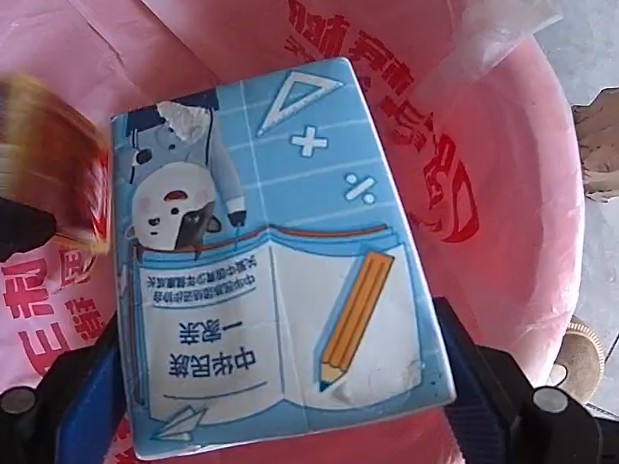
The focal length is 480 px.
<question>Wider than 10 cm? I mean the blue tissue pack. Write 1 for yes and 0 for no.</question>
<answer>0</answer>
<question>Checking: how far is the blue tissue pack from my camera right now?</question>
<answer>9.4 cm</answer>
